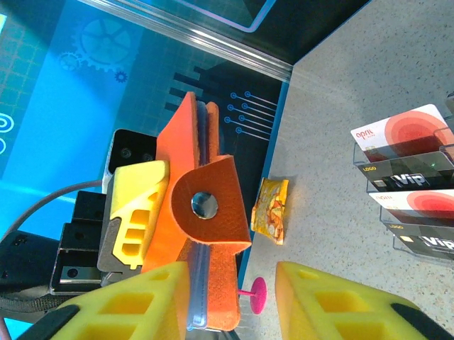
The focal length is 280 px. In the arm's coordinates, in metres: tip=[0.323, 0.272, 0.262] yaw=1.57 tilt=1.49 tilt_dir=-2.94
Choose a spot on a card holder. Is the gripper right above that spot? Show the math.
Card holder: at (207, 205)
Going straight down, the gripper lands: right of the image
Gap right in the image ≈ 0.007 m, after correcting for the viewing angle (in raw pixels, the point is left of the landing spot)
Gap up in the image ≈ 0.021 m
Image right, in the arm's axes = (cos(yaw), sin(yaw)) = (cos(1.57), sin(1.57)) = (0.001, 1.000)
Image up, in the arm's axes = (-sin(yaw), cos(yaw)) = (-1.000, 0.001)
Move = gap right * image right + gap up * image up = 0.007 * (0.001, 1.000) + 0.021 * (-1.000, 0.001) = (-0.021, 0.007) m
Target = tip + move = (0.323, 0.272) + (-0.021, 0.007) = (0.302, 0.279) m
Distance to move = sqrt((-0.021)^2 + 0.007^2) = 0.022 m
Lined up (within 0.02 m)? 0.022 >= 0.02, so no
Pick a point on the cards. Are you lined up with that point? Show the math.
Cards: at (408, 178)
Going straight down, the gripper lands: right of the image
Gap right in the image ≈ -0.006 m
Gap up in the image ≈ 0.136 m
Image right, in the arm's axes = (cos(yaw), sin(yaw)) = (cos(1.57), sin(1.57)) = (0.001, 1.000)
Image up, in the arm's axes = (-sin(yaw), cos(yaw)) = (-1.000, 0.001)
Move = gap right * image right + gap up * image up = -0.006 * (0.001, 1.000) + 0.136 * (-1.000, 0.001) = (-0.136, -0.006) m
Target = tip + move = (0.323, 0.272) + (-0.136, -0.006) = (0.187, 0.266) m
Distance to move = sqrt((-0.136)^2 + (-0.006)^2) = 0.136 m
Lined up (within 0.02 m)? 0.136 >= 0.02, so no
